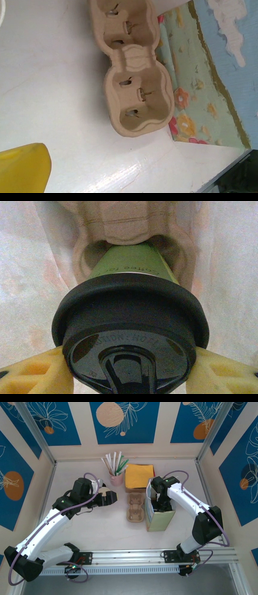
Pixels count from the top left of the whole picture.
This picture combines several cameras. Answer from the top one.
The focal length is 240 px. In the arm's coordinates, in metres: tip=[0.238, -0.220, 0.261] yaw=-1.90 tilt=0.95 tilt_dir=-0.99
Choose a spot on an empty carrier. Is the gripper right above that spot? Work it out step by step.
Empty carrier: at (130, 61)
Where the gripper would land: (33, 137)
Gap right in the picture: about 0.099 m
Gap up in the picture: about 0.097 m
Picture right, in the arm's axes = (cos(yaw), sin(yaw)) = (cos(-1.90), sin(-1.90)) = (-0.323, -0.946)
Picture up, in the arm's axes = (-sin(yaw), cos(yaw)) = (0.946, -0.323)
Move = gap right * picture right + gap up * picture up = 0.099 * (-0.323, -0.946) + 0.097 * (0.946, -0.323) = (0.060, -0.125) m
New position = tip + move = (0.238, -0.220) + (0.060, -0.125) = (0.298, -0.345) m
Length of the move = sqrt(0.060^2 + (-0.125)^2) = 0.139 m
Lined up (within 0.02 m)? 0.139 >= 0.02, so no
